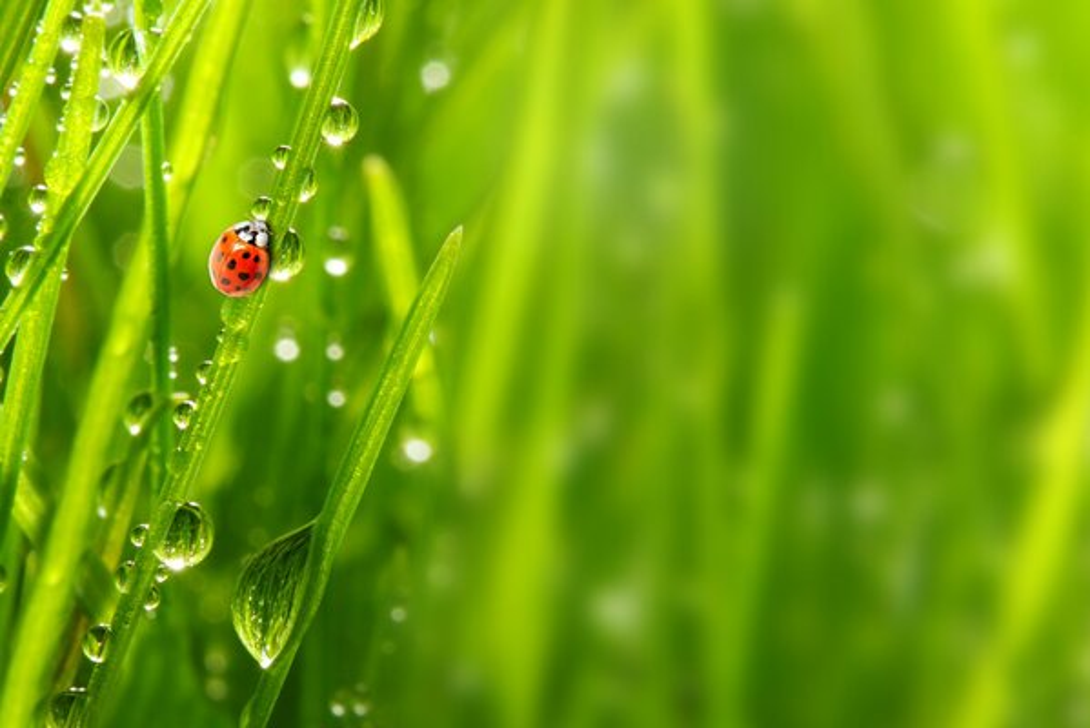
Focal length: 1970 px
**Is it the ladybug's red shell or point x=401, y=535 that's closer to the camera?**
the ladybug's red shell

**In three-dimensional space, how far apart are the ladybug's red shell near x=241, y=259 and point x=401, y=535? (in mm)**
54 mm

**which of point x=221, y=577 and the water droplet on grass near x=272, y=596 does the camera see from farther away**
point x=221, y=577

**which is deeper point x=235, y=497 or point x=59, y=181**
point x=235, y=497

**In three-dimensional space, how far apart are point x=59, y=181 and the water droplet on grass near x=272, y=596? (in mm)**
37 mm

